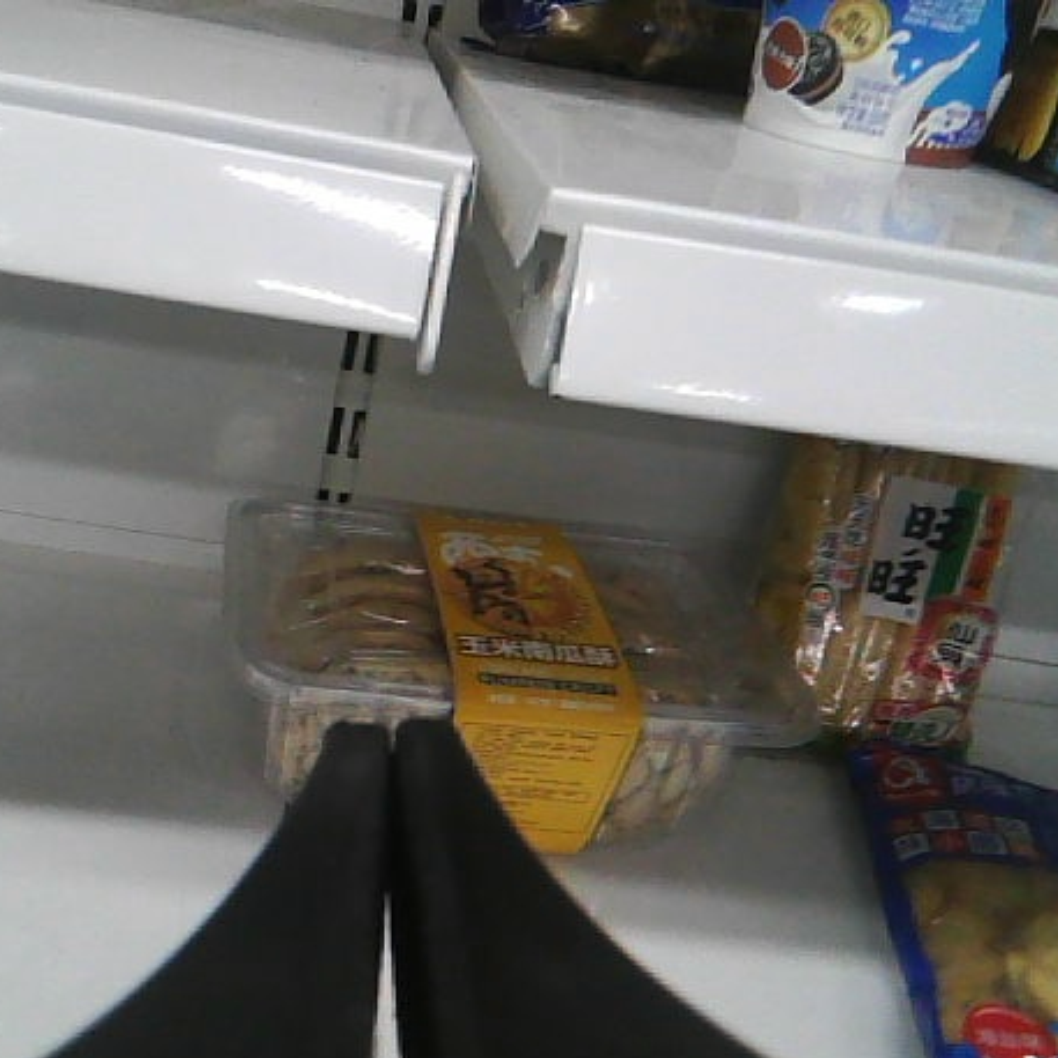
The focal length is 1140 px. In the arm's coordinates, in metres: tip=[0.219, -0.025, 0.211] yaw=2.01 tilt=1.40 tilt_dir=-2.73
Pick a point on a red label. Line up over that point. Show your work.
Red label: at (1017, 1047)
Spot straight below the gripper: below the picture
Offset right in the picture: about 0.260 m
Offset up in the picture: about 0.154 m
Picture right, in the arm's axes = (cos(yaw), sin(yaw)) = (cos(2.01), sin(2.01)) = (-0.425, 0.905)
Picture up, in the arm's axes = (-sin(yaw), cos(yaw)) = (-0.905, -0.425)
Move = offset right * picture right + offset up * picture up = 0.260 * (-0.425, 0.905) + 0.154 * (-0.905, -0.425) = (-0.250, 0.170) m
Goal = tip + move = (0.219, -0.025) + (-0.250, 0.170) = (-0.031, 0.145) m
Length of the move = sqrt((-0.250)^2 + 0.170^2) = 0.302 m
Already lined up (within 0.02 m)? 0.302 >= 0.02, so no
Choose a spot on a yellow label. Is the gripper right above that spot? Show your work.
Yellow label: at (547, 707)
Spot straight below the gripper: below the picture
Offset right in the picture: about 0.093 m
Offset up in the picture: about 0.238 m
Picture right, in the arm's axes = (cos(yaw), sin(yaw)) = (cos(2.01), sin(2.01)) = (-0.425, 0.905)
Picture up, in the arm's axes = (-sin(yaw), cos(yaw)) = (-0.905, -0.425)
Move = offset right * picture right + offset up * picture up = 0.093 * (-0.425, 0.905) + 0.238 * (-0.905, -0.425) = (-0.255, -0.017) m
Goal = tip + move = (0.219, -0.025) + (-0.255, -0.017) = (-0.036, -0.042) m
Length of the move = sqrt((-0.255)^2 + (-0.017)^2) = 0.256 m
Lined up (within 0.02 m)? 0.256 >= 0.02, so no
